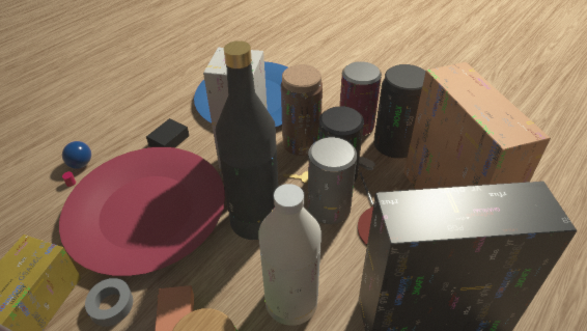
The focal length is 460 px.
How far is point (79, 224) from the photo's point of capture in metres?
0.69

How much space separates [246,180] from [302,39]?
586 millimetres

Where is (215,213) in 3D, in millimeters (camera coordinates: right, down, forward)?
(-118, 71, 698)

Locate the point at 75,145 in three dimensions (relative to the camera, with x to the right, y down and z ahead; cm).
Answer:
(-36.9, -3.3, 76.2)

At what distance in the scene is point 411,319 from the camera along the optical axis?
0.54m

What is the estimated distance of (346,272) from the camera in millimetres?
650

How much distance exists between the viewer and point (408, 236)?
0.43 m

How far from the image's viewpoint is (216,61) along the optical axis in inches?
25.24

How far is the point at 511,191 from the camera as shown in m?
0.47

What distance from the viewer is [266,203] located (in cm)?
63.9

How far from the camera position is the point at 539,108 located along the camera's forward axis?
35.14 inches

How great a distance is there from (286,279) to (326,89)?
1.676 ft

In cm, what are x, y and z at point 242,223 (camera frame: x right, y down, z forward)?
(-7.4, 8.2, 66.3)

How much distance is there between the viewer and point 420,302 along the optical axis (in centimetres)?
51.1

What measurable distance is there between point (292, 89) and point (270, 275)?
29.9 centimetres

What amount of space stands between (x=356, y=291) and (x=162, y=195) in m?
0.34
